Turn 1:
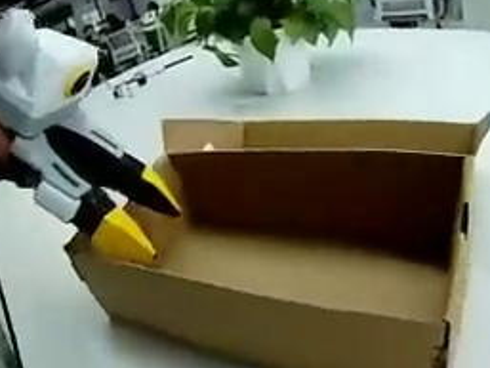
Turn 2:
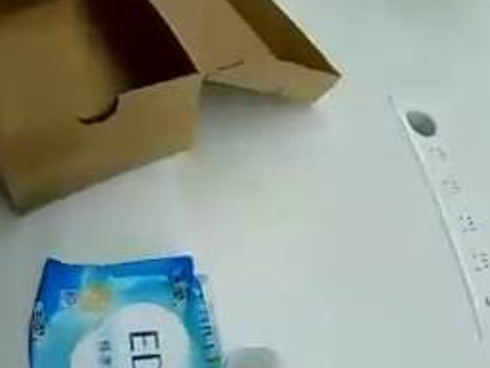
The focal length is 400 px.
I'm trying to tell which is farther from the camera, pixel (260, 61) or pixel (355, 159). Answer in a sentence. Of pixel (260, 61) and pixel (355, 159), the more distant from the viewpoint is pixel (355, 159).
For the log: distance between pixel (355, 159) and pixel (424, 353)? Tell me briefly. Pixel (355, 159) and pixel (424, 353) sit about 19.1 cm from each other.
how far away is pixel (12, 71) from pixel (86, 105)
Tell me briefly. Pixel (86, 105) and pixel (12, 71) sit about 10.4 cm from each other.
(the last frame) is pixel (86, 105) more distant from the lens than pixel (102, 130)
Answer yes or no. yes
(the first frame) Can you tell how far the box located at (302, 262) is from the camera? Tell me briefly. The depth of the box located at (302, 262) is 34.2 cm.
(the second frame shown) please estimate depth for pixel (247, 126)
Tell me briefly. The camera is separated from pixel (247, 126) by 37.2 cm.
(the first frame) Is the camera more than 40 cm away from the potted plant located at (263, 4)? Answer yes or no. yes
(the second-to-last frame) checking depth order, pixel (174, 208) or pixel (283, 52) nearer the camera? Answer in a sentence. Comparing pixel (174, 208) and pixel (283, 52), the smaller distance from the camera belongs to pixel (174, 208).
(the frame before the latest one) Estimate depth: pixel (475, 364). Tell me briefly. From the lens, pixel (475, 364) is about 20.9 cm away.
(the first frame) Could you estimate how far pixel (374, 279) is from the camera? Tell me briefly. The camera sees pixel (374, 279) at a depth of 29.9 cm.
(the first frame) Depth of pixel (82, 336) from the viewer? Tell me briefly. From the lens, pixel (82, 336) is about 33.9 cm away.
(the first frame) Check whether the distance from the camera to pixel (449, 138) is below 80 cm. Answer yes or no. yes
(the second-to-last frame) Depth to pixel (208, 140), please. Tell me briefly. The image puts pixel (208, 140) at a depth of 48.0 cm.
